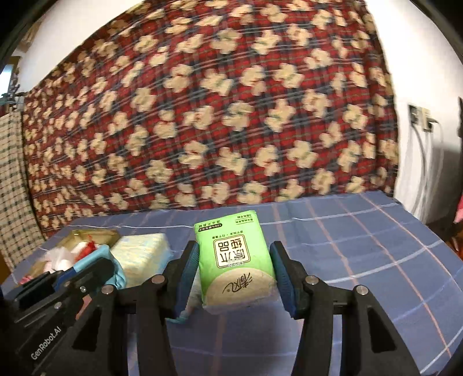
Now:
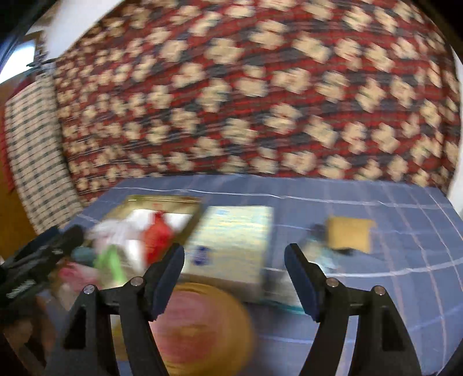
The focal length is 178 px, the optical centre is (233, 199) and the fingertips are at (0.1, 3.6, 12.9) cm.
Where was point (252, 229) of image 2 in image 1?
[140, 250]
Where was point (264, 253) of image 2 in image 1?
[144, 269]
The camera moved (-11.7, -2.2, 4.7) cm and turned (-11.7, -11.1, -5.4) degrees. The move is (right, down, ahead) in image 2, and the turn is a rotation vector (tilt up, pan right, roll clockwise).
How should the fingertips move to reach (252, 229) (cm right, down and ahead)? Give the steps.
Match in image 1: (140, 250)
Lens distortion: too large to triangulate
Depth by eye ≈ 21.2 cm
Right of the camera = (x − centre x) × depth / focal length = (252 − 233) × 21.2 / 178 = 2.3 cm
Down from the camera = (y − centre y) × depth / focal length = (229 − 199) × 21.2 / 178 = 3.6 cm
Offset = (right, down, depth) − fingertips = (2.3, 3.6, 21.2) − (0.1, 3.6, 12.9) = (2.2, 0.0, 8.3) cm
Is that point where the fingertips would close? no
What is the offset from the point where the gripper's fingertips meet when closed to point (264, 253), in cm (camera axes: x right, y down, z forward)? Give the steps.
Match in image 1: (144, 269)
Lens distortion: too large to triangulate
Depth by eye ≈ 18.7 cm
Right of the camera ≈ 3.4 cm
Down from the camera ≈ 6.0 cm
Offset = (right, down, depth) − fingertips = (3.4, 6.0, 18.7) − (0.1, 3.6, 12.9) = (3.3, 2.4, 5.8) cm
Is that point where the fingertips would close? no
